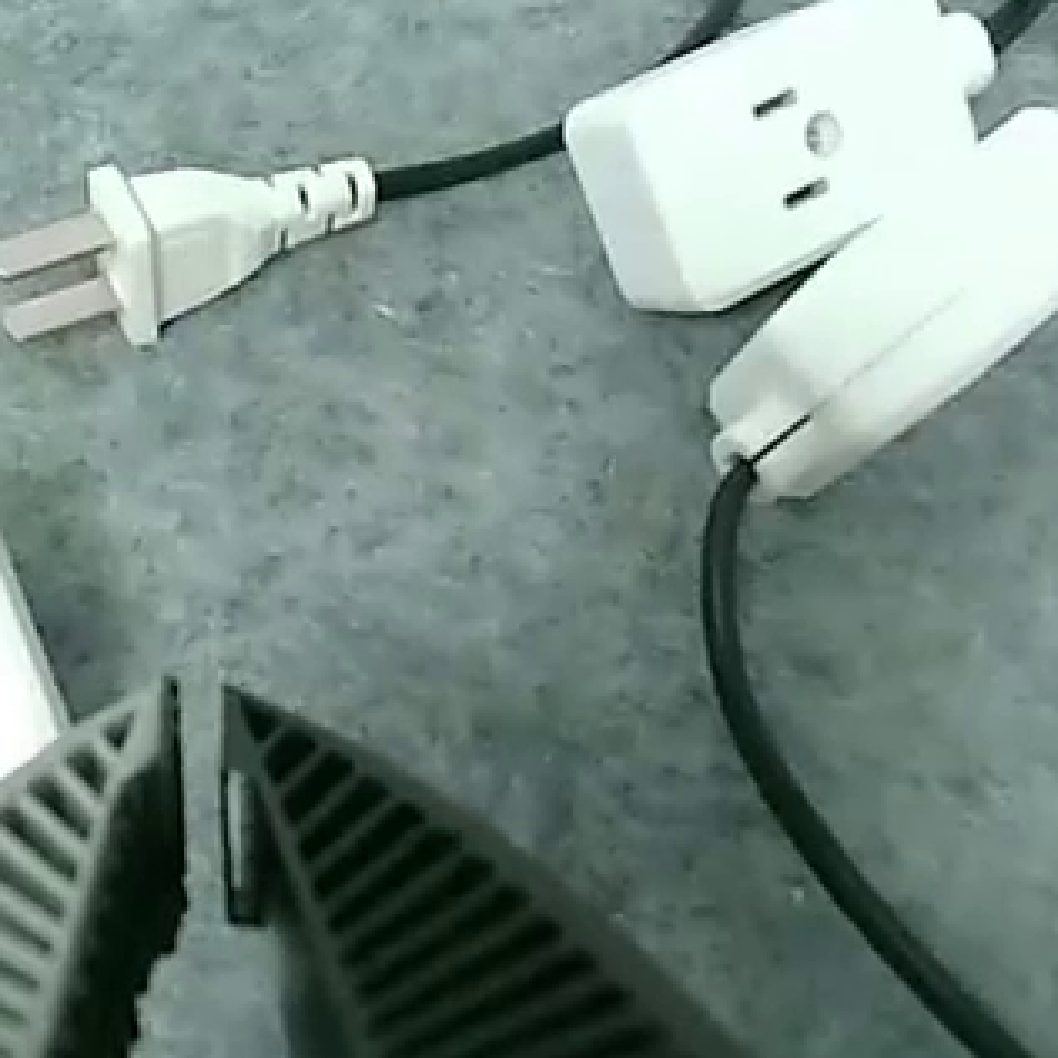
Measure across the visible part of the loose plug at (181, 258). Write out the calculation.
Real span ≈ 2.0 cm
Edge pixels: (179, 170), (183, 314)
Span in pixels = √((183 - 179)² + (314 - 170)²) = 144 px
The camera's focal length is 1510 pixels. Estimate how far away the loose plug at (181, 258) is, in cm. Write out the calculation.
Depth = focal length · real span / span in pixels = 1510 · 2.0 / 144 = 21.0 cm
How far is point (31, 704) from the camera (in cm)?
16.3
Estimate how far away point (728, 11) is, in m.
0.229
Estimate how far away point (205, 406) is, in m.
0.204
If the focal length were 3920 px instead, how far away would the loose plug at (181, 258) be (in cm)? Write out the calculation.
Depth = focal length · real span / span in pixels = 3920 · 2.0 / 144 = 54.4 cm
